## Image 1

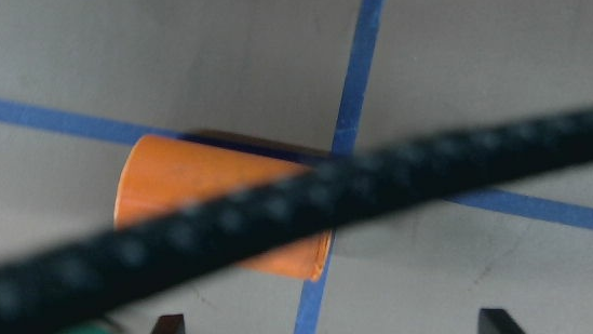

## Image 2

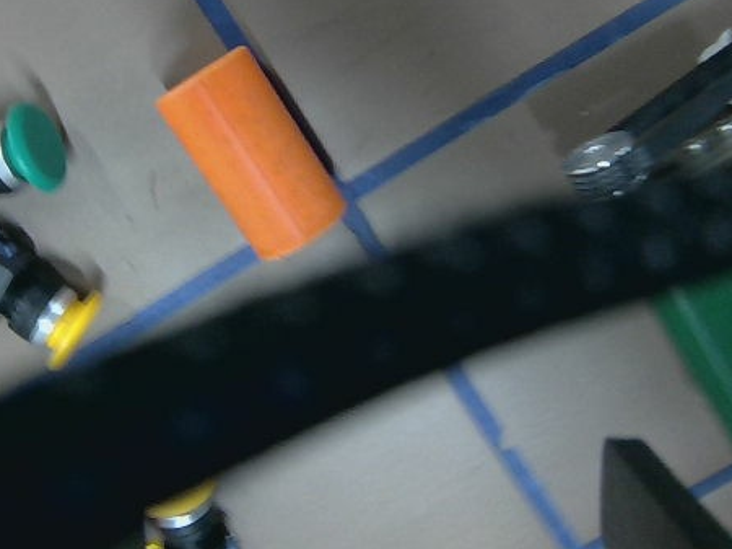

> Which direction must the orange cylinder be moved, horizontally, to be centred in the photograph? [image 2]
Right.
